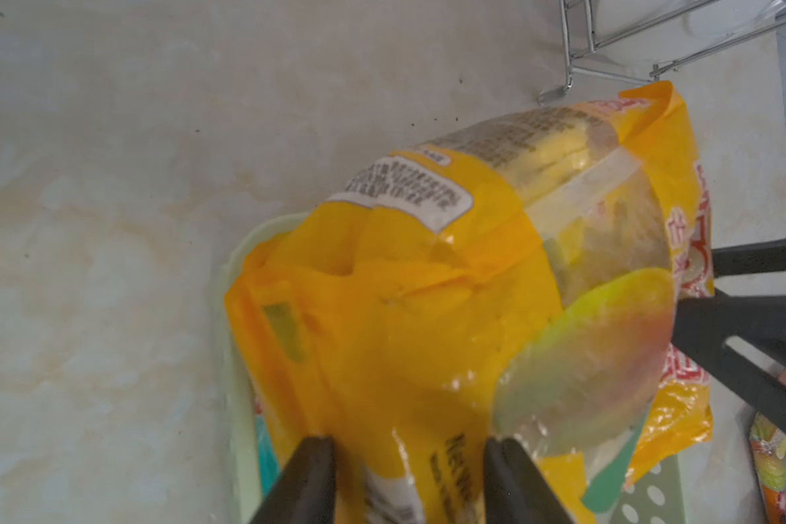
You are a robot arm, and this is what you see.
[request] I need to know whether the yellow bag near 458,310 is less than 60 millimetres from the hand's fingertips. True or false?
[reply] True.
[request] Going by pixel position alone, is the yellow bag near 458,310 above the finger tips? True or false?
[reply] True.
